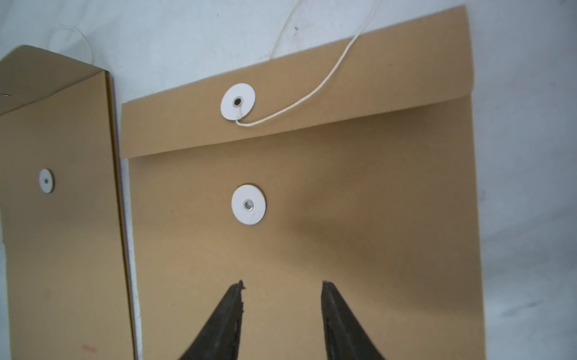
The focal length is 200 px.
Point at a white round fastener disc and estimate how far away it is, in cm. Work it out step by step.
Position in the image: (249, 203)
Edges: (248, 184), (248, 224)
Size in pixels = 224 − 184 = 40 px
Real size ≈ 2.6 cm
Depth = focal length × real size / size in pixels = 200 × 2.6 / 40 = 13.0 cm
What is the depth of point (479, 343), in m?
0.100
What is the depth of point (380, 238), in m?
0.115
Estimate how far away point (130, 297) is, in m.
0.185
